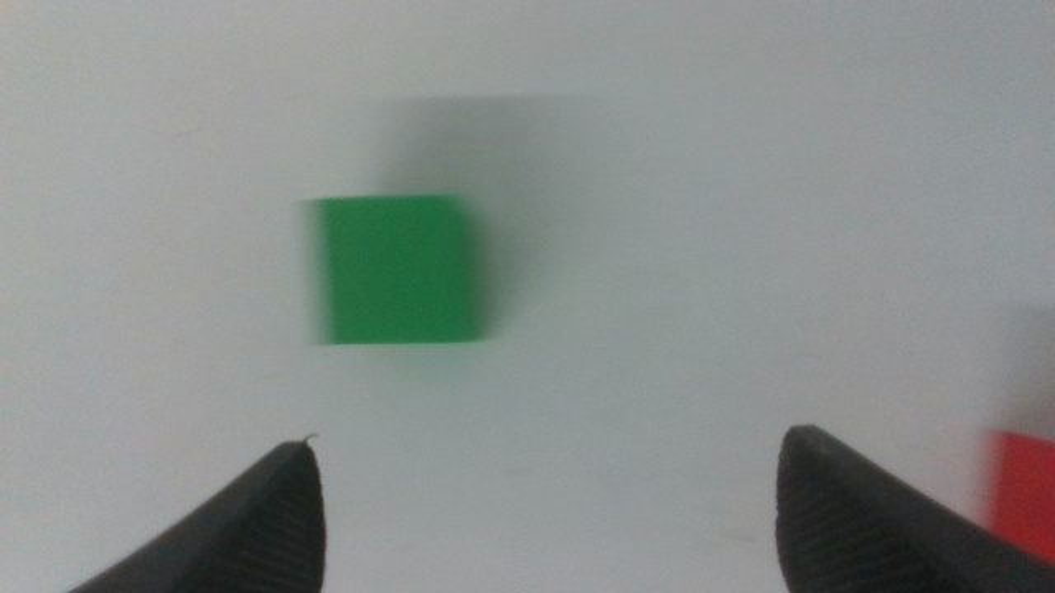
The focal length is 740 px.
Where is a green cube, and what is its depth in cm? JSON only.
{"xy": [399, 269], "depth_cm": 24.0}
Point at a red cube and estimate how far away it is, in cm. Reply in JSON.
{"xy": [1021, 493], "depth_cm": 26.1}
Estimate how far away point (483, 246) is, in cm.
29.0
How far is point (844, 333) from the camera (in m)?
0.275
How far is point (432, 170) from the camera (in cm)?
29.3
